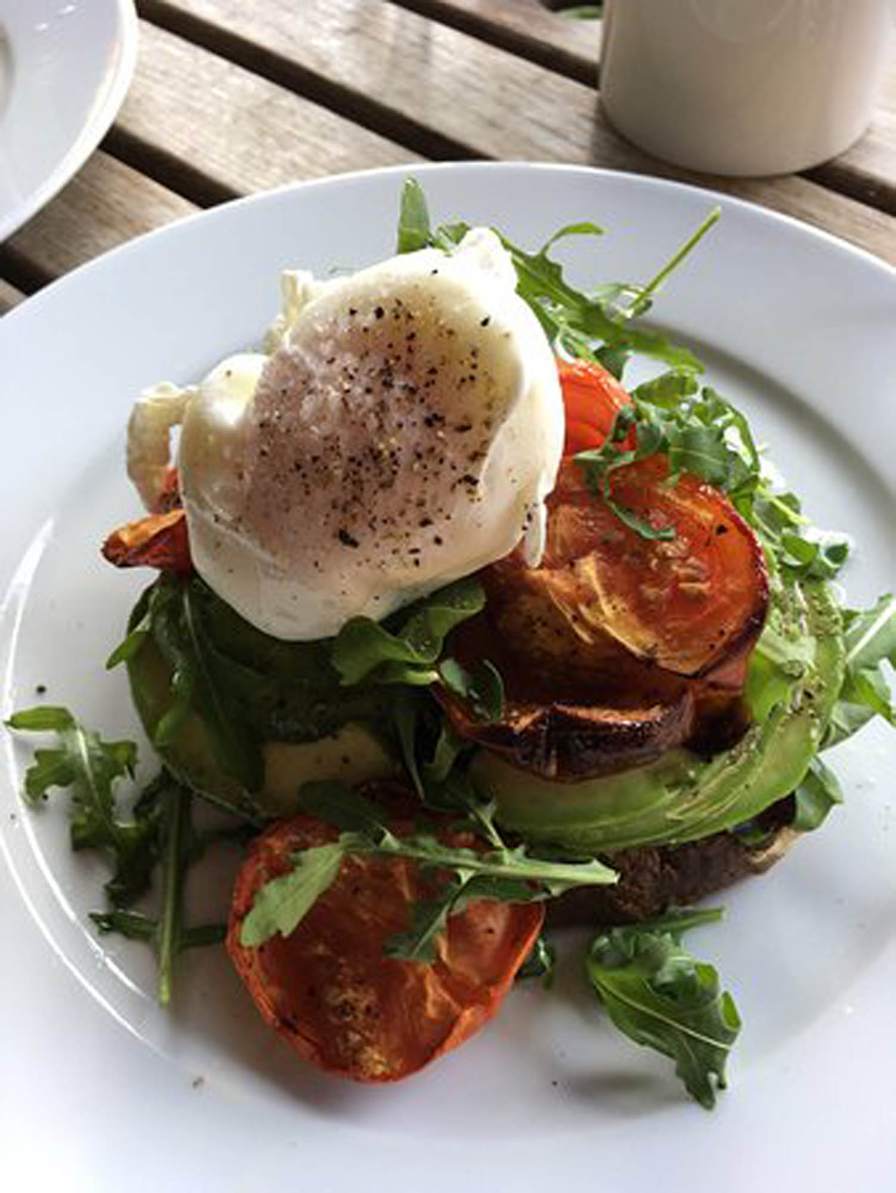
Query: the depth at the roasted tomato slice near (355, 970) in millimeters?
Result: 441mm.
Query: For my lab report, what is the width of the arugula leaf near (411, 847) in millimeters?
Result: 23mm.
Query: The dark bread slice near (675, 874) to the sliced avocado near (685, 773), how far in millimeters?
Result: 28mm.
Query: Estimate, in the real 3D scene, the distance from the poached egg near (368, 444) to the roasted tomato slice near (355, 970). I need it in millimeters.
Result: 104mm.
